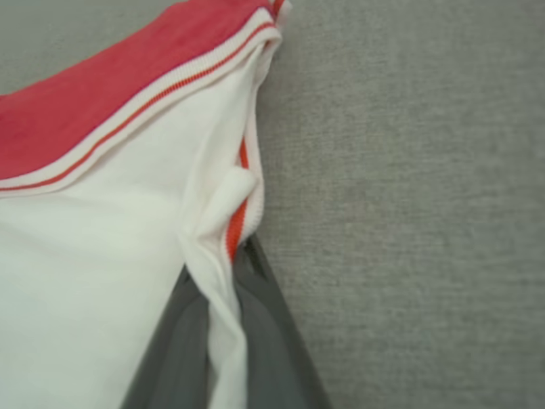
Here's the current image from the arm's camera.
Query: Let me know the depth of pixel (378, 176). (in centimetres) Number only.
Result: 11.1
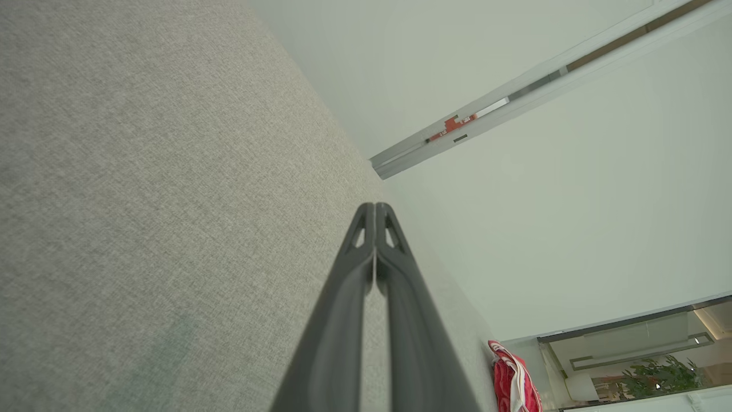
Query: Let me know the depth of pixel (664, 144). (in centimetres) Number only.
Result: 63.3
